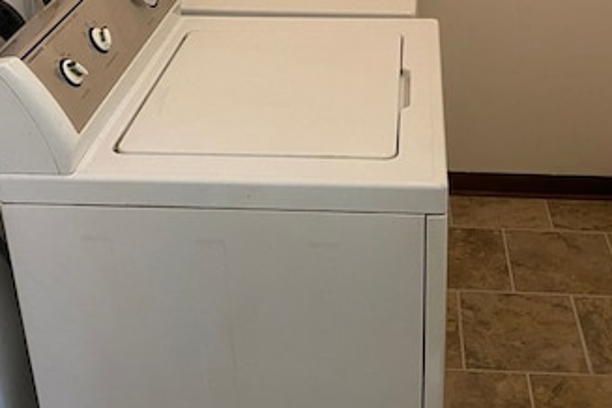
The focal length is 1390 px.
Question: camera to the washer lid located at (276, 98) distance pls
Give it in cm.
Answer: 227.8

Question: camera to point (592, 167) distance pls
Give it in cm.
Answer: 356.4

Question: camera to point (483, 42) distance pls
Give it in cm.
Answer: 342.2

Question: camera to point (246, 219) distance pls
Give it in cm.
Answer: 207.4

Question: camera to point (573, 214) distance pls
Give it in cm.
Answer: 351.1

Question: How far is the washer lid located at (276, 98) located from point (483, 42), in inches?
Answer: 48.8

